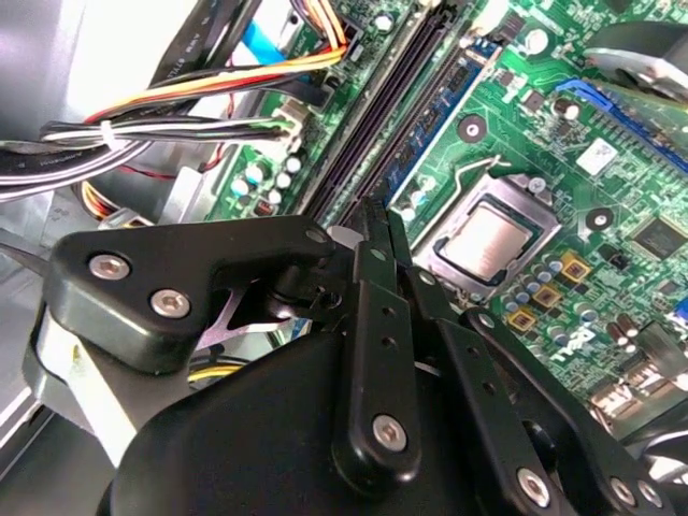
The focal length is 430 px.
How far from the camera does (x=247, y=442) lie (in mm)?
61

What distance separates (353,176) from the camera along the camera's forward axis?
0.621 feet

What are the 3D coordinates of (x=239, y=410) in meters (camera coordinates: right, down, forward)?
(-0.016, 0.024, 0.065)

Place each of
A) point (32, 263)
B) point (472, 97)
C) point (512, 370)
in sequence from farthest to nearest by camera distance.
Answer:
point (472, 97), point (32, 263), point (512, 370)

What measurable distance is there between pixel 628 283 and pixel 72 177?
0.810 feet

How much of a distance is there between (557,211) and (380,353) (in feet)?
0.493

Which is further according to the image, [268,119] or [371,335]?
[268,119]

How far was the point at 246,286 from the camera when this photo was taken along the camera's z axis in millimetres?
105

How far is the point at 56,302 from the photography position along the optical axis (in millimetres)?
71

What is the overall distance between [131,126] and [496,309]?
183mm

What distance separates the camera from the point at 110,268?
74 mm

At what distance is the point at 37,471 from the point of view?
7.93 inches

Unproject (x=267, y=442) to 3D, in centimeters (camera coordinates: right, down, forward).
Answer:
(-1.1, 2.8, 6.3)

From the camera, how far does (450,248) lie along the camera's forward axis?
0.203m

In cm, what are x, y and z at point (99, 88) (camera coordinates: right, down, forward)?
(-11.5, -7.9, 20.0)

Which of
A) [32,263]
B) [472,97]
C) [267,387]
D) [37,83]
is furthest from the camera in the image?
[37,83]

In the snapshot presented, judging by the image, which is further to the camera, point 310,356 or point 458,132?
point 458,132

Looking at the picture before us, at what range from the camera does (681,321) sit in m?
0.215

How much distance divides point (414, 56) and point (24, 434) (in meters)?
0.224

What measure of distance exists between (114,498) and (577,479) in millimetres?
85

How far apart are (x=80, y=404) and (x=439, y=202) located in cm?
15.9

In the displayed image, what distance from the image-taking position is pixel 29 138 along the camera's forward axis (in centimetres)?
21.4

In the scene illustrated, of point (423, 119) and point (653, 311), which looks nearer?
point (423, 119)
